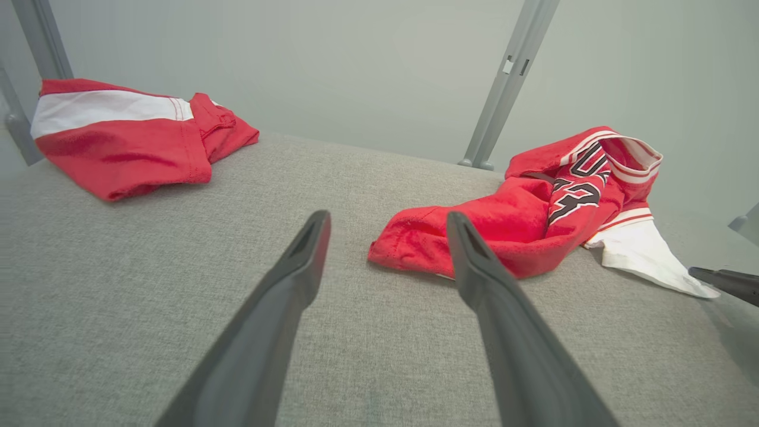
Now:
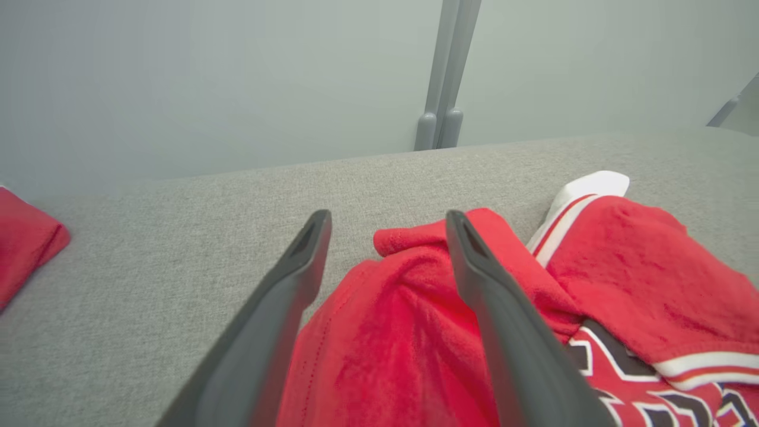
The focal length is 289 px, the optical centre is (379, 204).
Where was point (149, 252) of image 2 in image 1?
[297, 156]
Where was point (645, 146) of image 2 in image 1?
hidden
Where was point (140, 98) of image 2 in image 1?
[268, 94]
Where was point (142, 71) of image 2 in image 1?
[277, 77]
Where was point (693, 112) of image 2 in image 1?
[697, 206]
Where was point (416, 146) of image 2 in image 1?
hidden
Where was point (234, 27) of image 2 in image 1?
[346, 64]
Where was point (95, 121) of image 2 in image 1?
[232, 102]
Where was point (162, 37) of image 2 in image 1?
[299, 59]
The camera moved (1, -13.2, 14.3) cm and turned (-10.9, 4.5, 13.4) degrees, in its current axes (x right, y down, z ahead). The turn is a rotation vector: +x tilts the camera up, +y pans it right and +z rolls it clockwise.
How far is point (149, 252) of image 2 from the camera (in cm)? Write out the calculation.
Same point in image 1: (297, 156)
Lens distortion: small
Corrected for the turn = (297, 156) rotated by (10.9, -4.5, -13.4) degrees = (251, 120)
Shift in y = 120 - 252 = -132 px
Pixels from centre = 120 - 204 = -84 px
Depth = (focal length * move down - pixels from centre * move ahead) / shift = (289 * (-13.2) - (-84) * 14.3) / (-132) = (-3814.8 - (-1201.2)) / (-132) = -2613.6 / (-132) = 19.8 cm
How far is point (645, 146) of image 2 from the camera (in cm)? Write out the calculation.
Same point in image 1: hidden, so can't triangulate
Estimated depth ≈ 35.7 cm
